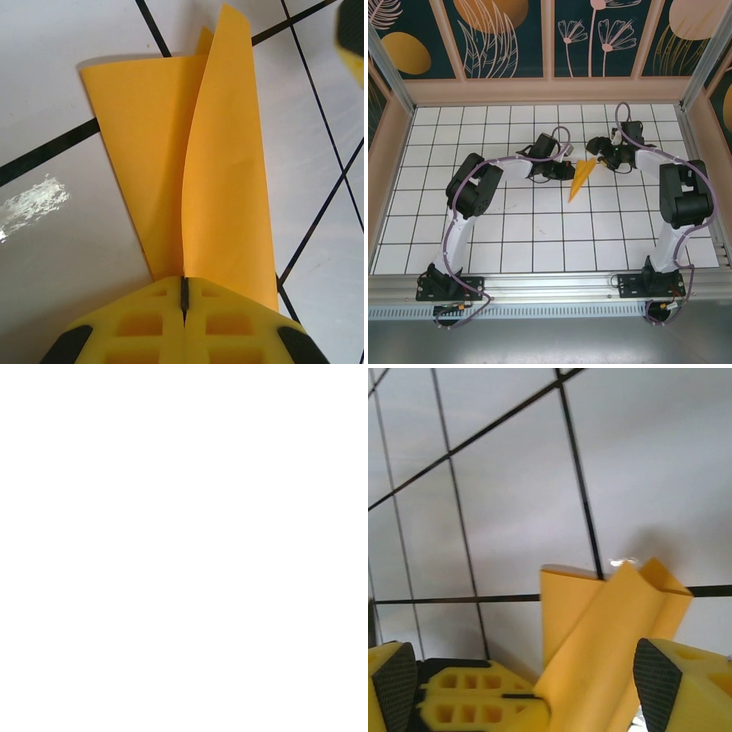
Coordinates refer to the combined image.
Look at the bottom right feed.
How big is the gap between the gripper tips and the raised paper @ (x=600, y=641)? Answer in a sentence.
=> The distance from the fingertips to the raised paper @ (x=600, y=641) is 5.8 centimeters.
